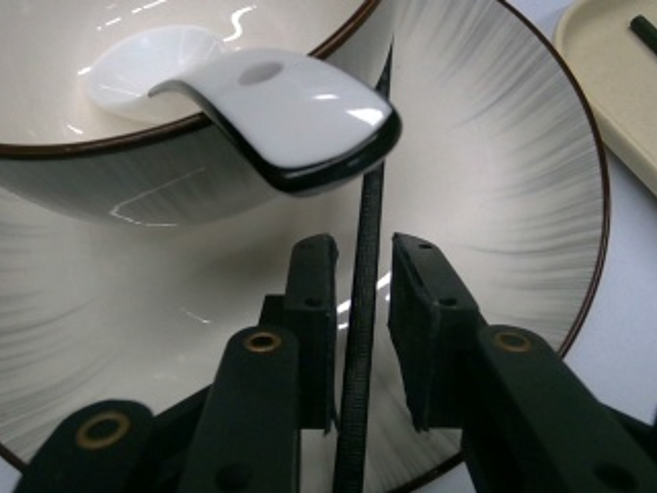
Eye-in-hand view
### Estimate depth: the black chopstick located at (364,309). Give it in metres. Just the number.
0.082

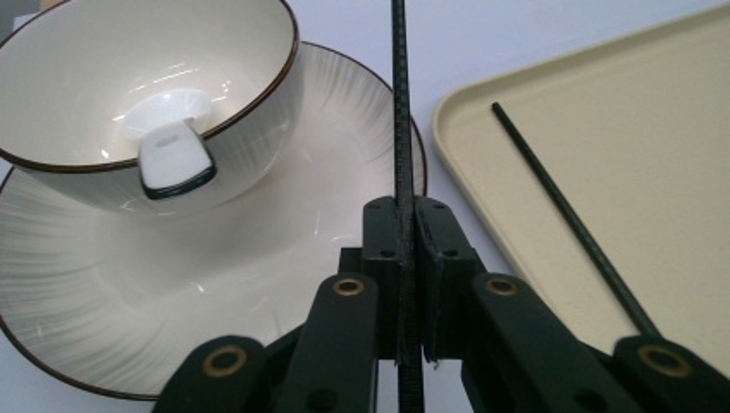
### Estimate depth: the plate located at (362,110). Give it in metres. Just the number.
0.195

